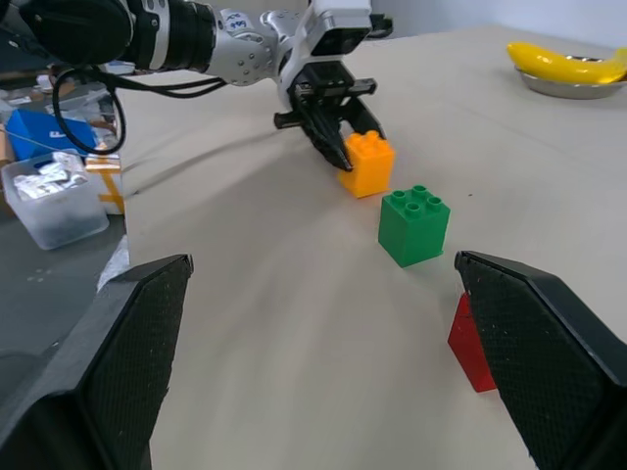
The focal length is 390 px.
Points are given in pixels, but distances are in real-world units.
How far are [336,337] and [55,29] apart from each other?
0.273 m

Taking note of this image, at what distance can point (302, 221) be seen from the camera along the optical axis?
1.027 feet

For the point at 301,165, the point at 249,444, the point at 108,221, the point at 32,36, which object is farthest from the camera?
the point at 108,221

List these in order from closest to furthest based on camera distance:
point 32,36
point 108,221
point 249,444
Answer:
point 249,444, point 32,36, point 108,221

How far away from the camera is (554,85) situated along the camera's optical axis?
1.604 ft

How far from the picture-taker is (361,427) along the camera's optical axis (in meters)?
0.182

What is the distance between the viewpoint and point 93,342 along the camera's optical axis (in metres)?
0.060

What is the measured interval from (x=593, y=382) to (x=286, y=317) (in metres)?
0.192

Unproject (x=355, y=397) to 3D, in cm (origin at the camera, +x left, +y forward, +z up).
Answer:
(-2.5, 19.4, -8.2)

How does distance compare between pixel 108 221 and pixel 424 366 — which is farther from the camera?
pixel 108 221

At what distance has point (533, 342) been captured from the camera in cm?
7.0

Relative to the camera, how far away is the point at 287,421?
0.614ft

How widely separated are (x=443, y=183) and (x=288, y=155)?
15.6 centimetres

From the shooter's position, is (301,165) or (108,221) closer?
(301,165)

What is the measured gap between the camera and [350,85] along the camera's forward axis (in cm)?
34.2

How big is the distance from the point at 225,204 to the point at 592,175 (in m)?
0.324

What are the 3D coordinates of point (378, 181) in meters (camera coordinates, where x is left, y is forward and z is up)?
(-0.061, 0.327, 0.044)

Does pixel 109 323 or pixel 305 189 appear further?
pixel 305 189

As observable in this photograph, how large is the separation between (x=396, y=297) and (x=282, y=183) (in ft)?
0.537

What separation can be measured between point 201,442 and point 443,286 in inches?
6.58

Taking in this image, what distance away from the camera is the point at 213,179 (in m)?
0.372

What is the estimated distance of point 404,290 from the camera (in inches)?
9.84

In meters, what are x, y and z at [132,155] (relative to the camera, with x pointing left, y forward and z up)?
(0.188, 0.417, 0.085)
